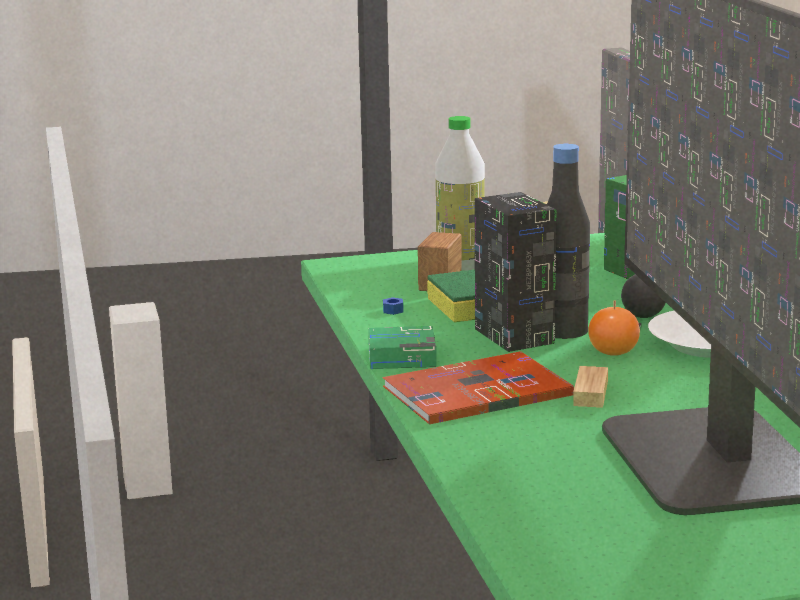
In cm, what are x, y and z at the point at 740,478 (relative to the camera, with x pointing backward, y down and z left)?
(-147.2, 17.0, -32.4)

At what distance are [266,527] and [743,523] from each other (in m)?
2.164

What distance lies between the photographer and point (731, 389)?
148.2 centimetres

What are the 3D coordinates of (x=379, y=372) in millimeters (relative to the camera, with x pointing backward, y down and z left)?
(-1780, 83, 24)

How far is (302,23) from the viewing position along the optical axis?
5.170m

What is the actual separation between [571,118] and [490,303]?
363.7 cm

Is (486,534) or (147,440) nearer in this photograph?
(486,534)

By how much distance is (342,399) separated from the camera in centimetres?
415.9

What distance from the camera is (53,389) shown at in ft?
14.014

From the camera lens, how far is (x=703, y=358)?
70.90 inches

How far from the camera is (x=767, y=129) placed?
1324 mm

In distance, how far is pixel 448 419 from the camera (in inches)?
64.68

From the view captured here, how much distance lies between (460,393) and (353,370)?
2.684 m

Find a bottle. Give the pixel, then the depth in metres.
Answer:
(570,245), 1.835 metres

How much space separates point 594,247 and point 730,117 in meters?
0.829

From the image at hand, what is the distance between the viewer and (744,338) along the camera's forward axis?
141.1 cm

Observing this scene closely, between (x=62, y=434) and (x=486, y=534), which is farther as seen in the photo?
(x=62, y=434)

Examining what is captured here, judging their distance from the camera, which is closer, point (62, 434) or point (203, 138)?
point (62, 434)
